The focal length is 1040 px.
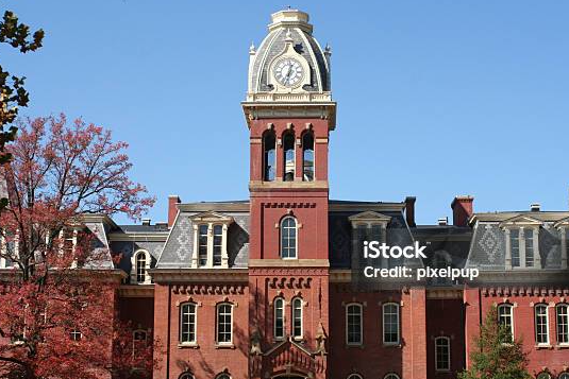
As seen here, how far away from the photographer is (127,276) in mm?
49726

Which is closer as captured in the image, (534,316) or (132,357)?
(132,357)

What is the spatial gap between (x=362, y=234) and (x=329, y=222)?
169cm

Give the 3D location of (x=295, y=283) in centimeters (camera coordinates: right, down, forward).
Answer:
(47, 421, 4641)

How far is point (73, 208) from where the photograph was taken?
37.3 m

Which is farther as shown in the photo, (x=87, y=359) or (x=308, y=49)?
(x=308, y=49)

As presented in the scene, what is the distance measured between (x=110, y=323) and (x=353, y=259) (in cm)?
1398

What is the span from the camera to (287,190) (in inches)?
1855

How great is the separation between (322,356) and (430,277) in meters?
6.77

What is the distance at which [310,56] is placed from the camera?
156ft

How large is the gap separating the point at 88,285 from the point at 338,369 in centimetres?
1367

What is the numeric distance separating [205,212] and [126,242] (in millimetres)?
5070

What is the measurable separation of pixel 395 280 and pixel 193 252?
30.8 ft

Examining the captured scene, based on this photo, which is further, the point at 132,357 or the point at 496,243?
the point at 496,243

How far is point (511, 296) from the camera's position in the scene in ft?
154

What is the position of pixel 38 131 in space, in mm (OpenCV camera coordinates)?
(-8805, -2097, 37469)

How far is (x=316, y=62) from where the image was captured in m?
47.6

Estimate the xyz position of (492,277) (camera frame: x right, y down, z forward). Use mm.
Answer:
(9456, 4004, 47283)

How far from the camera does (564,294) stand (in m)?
46.9

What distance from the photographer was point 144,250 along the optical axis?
50467 mm

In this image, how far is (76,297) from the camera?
37224 millimetres
